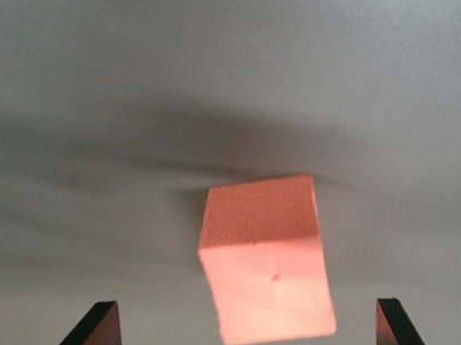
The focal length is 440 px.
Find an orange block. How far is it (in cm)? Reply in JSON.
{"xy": [260, 244], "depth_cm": 20.4}
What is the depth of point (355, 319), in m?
0.297
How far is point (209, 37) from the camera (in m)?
0.221
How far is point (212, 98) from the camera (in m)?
0.234
